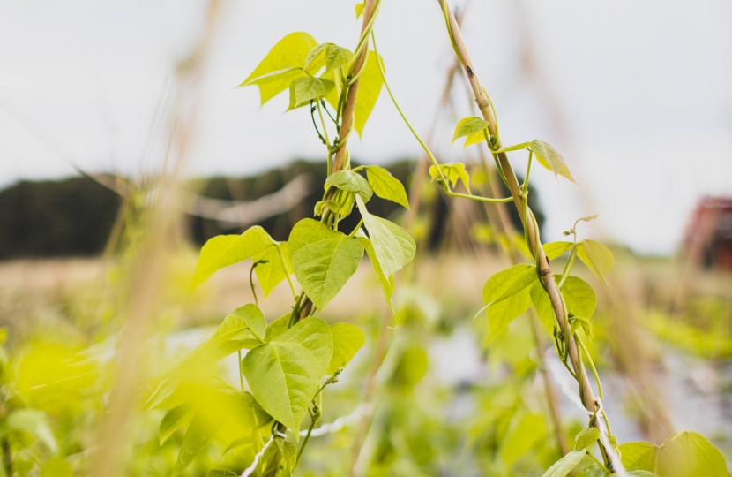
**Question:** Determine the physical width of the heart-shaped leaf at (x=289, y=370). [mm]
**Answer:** To grasp the heart-shaped leaf at (x=289, y=370), the gripper must open about 65 mm.

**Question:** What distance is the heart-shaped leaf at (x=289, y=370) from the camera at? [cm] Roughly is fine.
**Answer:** From the lens, the heart-shaped leaf at (x=289, y=370) is about 44 cm away.

